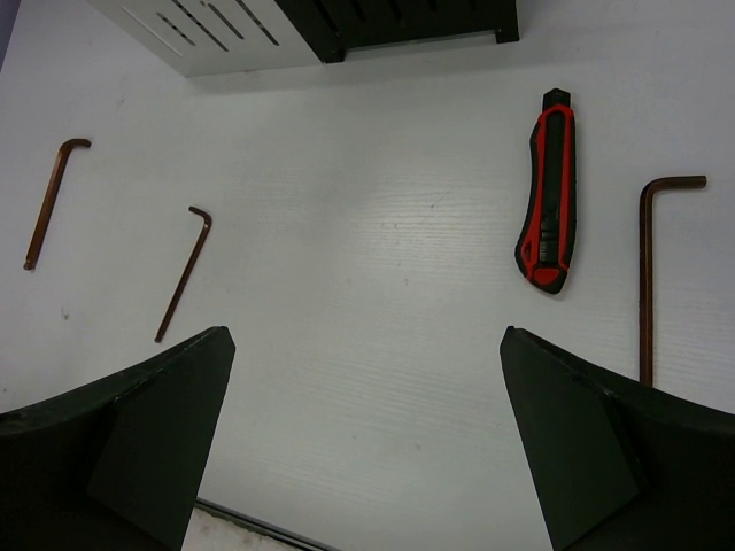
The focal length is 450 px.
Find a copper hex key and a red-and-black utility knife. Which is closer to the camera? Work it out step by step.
Copper hex key: at (192, 209), depth ≈ 48.1 cm
Red-and-black utility knife: at (544, 247), depth ≈ 32.4 cm
Comparison: 32.4 < 48.1
Closer: red-and-black utility knife
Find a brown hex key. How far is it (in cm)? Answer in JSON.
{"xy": [680, 183], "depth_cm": 31.1}
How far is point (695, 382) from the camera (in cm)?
29.0
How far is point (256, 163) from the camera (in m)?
0.46
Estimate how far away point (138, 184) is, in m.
0.53
